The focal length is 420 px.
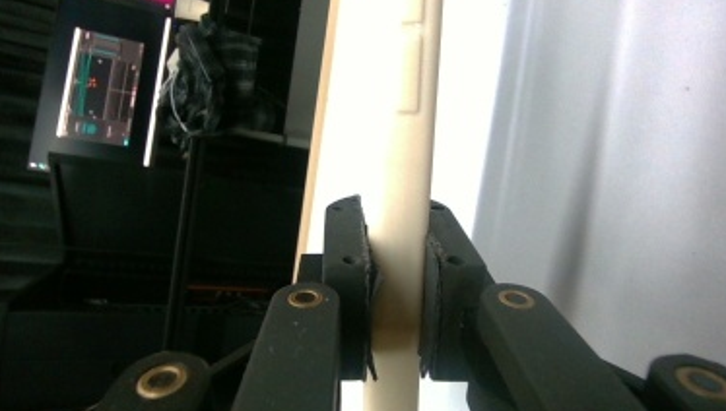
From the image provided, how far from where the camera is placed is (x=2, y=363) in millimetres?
1052

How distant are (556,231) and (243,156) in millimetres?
1536

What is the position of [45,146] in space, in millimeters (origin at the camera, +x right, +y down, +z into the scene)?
(-1036, -193, 1328)

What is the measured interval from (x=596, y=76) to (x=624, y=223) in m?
0.06

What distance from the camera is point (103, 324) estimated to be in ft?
3.72

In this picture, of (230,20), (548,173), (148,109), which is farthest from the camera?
(230,20)

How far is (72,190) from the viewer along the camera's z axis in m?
1.25

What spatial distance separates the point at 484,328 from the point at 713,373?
0.03 metres

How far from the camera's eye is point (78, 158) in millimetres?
1195

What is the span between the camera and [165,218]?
1.36 m

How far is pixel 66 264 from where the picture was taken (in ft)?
4.55

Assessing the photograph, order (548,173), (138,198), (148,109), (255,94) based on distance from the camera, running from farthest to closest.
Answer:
1. (148,109)
2. (138,198)
3. (255,94)
4. (548,173)

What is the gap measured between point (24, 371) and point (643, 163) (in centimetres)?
142.7

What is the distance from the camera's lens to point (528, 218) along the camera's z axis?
7.37 inches

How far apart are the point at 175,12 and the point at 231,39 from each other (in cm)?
33.9

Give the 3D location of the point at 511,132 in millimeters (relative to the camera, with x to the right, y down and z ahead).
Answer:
(70, -35, 203)

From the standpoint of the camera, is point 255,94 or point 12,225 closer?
point 255,94

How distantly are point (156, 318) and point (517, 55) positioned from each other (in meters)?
1.25

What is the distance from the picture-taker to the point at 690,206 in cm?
13.3

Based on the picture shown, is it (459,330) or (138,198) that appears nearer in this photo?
(459,330)

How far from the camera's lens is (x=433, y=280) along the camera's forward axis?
0.269 feet

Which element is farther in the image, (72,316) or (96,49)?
(96,49)

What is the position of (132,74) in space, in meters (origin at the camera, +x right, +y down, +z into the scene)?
(-0.784, -0.446, 1.400)
